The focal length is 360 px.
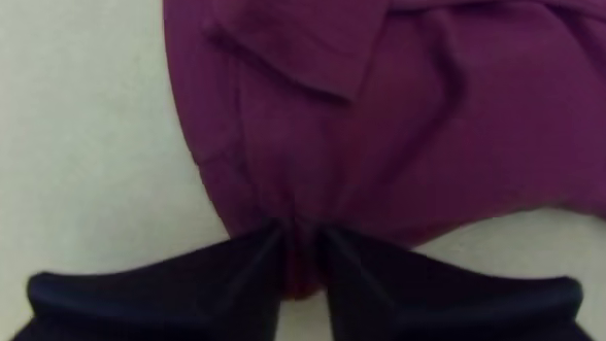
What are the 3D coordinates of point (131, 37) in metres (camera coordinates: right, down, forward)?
(-0.066, -0.050, 0.118)

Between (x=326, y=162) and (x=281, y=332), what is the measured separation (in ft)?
0.205

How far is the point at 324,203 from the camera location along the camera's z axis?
0.378ft

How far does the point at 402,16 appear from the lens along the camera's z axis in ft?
0.397

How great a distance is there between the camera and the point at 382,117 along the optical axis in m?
0.117

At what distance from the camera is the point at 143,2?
119 millimetres

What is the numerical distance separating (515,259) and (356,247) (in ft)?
0.306

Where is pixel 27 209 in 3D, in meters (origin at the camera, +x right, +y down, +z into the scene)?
(-0.110, 0.018, 0.110)

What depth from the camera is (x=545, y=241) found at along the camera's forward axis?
0.424 feet

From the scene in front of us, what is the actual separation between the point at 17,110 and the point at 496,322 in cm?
16.8

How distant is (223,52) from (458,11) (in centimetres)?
9.2

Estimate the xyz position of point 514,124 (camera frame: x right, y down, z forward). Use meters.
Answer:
(0.081, -0.016, 0.118)

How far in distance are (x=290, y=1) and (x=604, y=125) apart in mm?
149

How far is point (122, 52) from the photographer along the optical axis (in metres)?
0.117

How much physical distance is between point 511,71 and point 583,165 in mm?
55

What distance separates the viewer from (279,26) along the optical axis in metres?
0.111

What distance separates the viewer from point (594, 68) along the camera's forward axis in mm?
121

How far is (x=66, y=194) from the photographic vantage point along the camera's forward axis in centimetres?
11.3
